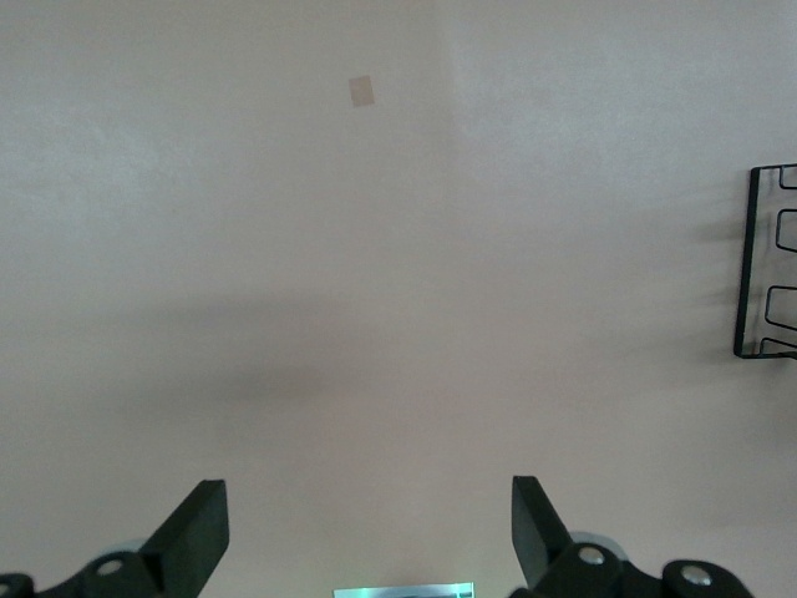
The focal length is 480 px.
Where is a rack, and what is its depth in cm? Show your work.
Pixel: (762, 267)
Edges: (765, 166), (765, 358)
Size in pixels = 358 - 166 = 192 px
Actual size ≈ 22.9 cm
Distance from the camera = focal length · actual size / size in pixels = 480 · 22.9 / 192 = 57.2 cm
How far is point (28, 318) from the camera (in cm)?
58.2
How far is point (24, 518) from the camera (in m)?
0.641
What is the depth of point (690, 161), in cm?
54.1
